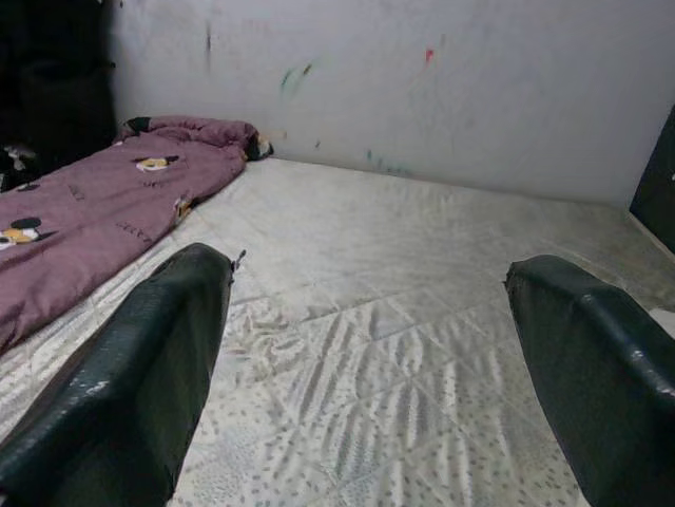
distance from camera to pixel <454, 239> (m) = 1.08
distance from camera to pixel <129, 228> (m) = 0.95
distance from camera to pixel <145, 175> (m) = 1.21
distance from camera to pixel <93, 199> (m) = 1.07
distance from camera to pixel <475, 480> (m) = 0.52
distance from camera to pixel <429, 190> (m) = 1.36
